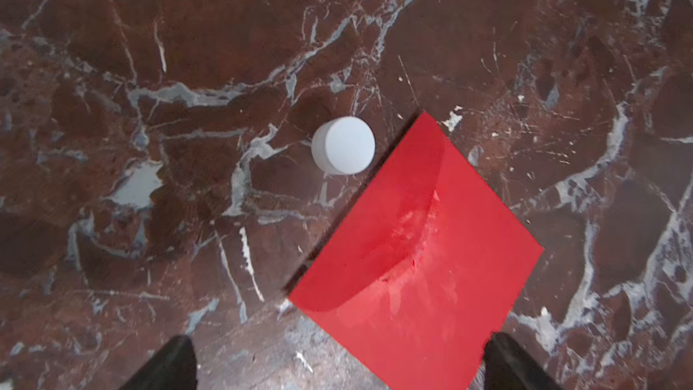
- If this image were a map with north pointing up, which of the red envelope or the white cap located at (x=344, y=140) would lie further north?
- The white cap.
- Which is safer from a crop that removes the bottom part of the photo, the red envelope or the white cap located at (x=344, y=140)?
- The white cap.
